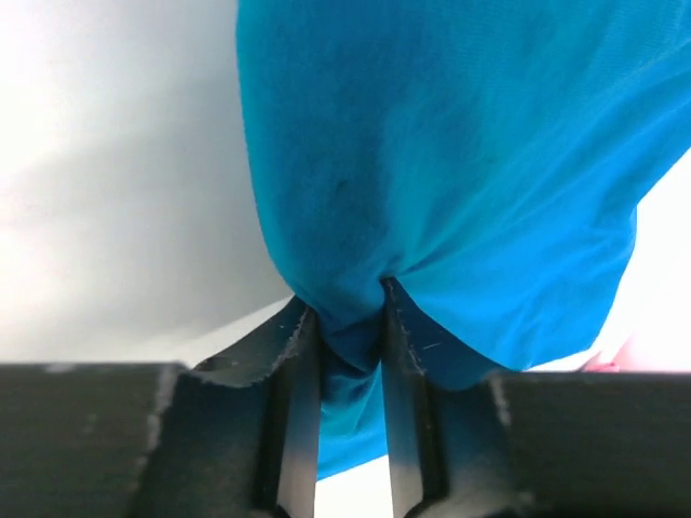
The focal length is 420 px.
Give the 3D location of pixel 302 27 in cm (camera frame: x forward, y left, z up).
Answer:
(9.9, 1.1, 5.5)

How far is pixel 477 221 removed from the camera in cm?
15.9

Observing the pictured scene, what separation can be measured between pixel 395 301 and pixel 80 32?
0.287ft

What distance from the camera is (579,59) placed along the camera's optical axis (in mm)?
147

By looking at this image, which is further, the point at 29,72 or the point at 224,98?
the point at 224,98

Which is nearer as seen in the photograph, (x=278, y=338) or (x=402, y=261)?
(x=278, y=338)

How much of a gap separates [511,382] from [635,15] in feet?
0.576

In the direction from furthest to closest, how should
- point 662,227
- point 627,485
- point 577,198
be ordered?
point 662,227, point 577,198, point 627,485

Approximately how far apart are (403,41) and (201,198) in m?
0.068

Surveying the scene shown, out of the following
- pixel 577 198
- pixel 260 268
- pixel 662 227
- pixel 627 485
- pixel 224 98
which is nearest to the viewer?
pixel 627 485

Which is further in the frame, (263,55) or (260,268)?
(260,268)

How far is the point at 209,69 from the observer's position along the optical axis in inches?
3.61

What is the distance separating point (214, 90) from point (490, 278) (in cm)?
13.9

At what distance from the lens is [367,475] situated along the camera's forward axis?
0.261 meters

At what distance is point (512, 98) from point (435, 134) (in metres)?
0.032

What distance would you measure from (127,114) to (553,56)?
5.24 inches

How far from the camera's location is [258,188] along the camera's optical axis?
0.371ft

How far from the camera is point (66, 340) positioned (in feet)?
0.351

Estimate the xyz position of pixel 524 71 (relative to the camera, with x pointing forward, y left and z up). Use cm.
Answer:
(13.9, -5.8, 6.3)

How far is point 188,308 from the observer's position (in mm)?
122

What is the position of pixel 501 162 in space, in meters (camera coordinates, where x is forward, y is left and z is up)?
(0.149, -0.054, 0.035)

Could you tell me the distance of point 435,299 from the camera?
17.1 cm

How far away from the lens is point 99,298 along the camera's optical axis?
106 millimetres
